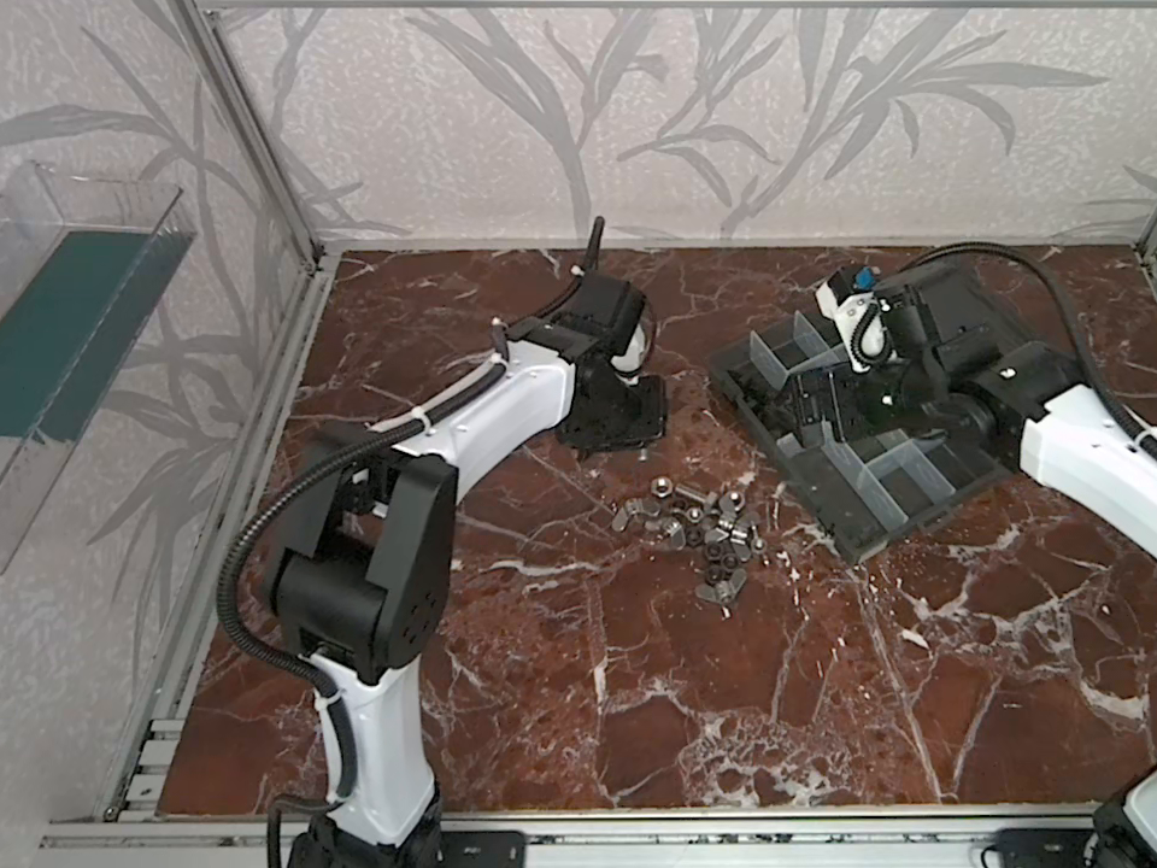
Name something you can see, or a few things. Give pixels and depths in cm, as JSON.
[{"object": "pile of screws and nuts", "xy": [712, 525], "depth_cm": 96.1}]
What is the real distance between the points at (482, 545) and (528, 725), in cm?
19.3
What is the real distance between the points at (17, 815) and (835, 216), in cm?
108.6
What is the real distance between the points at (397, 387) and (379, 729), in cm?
57.8
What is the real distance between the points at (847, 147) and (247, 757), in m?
0.95
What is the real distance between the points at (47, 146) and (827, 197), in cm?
88.2
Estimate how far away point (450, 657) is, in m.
0.88
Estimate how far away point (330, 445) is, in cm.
52.7
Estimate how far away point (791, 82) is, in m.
1.09
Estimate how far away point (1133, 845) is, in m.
0.66
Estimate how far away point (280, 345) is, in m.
1.19
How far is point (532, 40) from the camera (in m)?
1.04
